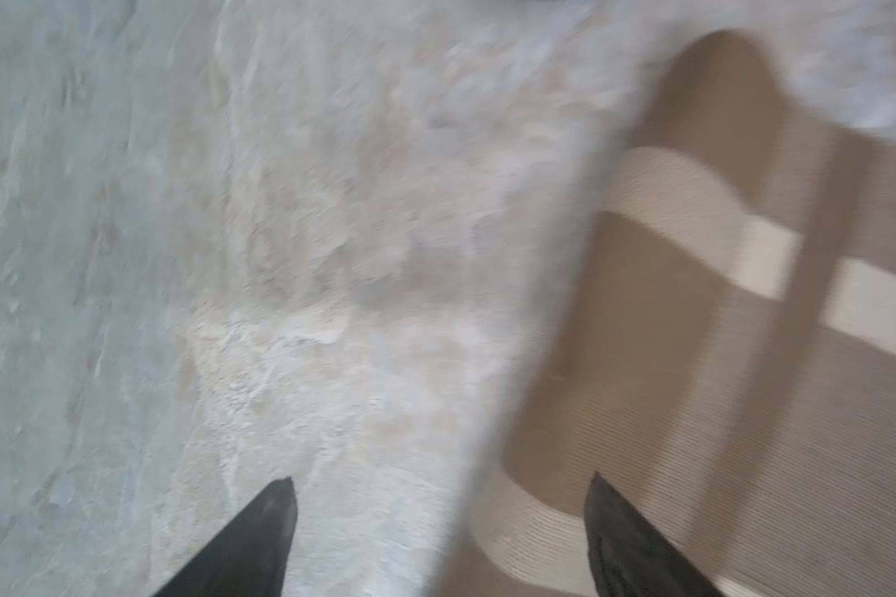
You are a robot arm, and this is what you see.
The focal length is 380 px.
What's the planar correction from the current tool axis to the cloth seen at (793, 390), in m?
Go 0.165 meters to the right and 0.039 meters down.
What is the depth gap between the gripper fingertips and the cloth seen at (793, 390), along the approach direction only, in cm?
7.3 centimeters in the pointing direction.
